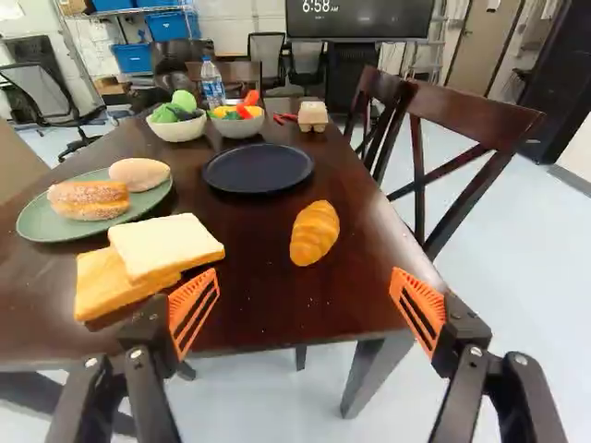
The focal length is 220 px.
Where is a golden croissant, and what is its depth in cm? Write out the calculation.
Location: (315, 233)
Opposite edges: (291, 233), (339, 233)
Apparent size = 339 - 291 = 48 px
Actual size ≈ 7.1 cm
Distance from the camera = focal length * actual size / apparent size = 220 * 7.1 / 48 = 32.5 cm
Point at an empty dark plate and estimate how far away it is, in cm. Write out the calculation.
Location: (258, 168)
Opposite edges: (204, 168), (313, 168)
Apparent size = 313 - 204 = 109 px
Actual size ≈ 25.4 cm
Distance from the camera = focal length * actual size / apparent size = 220 * 25.4 / 109 = 51.3 cm
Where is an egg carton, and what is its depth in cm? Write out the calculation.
Location: (313, 115)
Opposite edges: (297, 116), (328, 116)
Apparent size = 328 - 297 = 31 px
Actual size ≈ 9.7 cm
Distance from the camera = focal length * actual size / apparent size = 220 * 9.7 / 31 = 68.8 cm
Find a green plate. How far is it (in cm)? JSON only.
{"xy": [55, 227], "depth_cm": 35.9}
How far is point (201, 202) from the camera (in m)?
0.427
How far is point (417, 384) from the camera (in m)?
0.789
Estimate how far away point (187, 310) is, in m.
0.134
